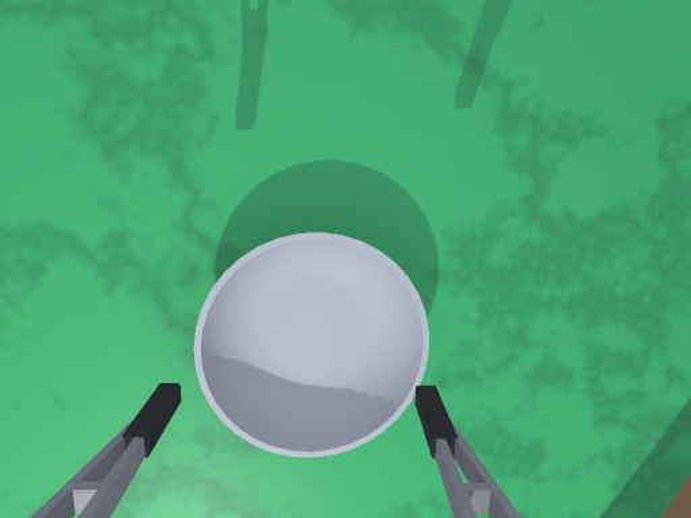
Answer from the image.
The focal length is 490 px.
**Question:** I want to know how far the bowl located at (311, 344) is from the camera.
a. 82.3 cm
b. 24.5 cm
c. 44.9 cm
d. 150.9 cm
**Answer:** b.

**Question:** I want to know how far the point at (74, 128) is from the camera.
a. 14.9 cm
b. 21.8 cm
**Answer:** b.

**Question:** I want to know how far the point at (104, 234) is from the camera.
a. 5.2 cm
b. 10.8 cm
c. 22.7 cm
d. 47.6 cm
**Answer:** c.

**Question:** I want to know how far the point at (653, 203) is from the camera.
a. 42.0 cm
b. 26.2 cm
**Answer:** b.

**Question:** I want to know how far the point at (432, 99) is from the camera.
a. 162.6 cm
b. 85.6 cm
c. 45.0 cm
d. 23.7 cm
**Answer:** d.

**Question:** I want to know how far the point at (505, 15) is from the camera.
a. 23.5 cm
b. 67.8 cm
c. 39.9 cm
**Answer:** a.

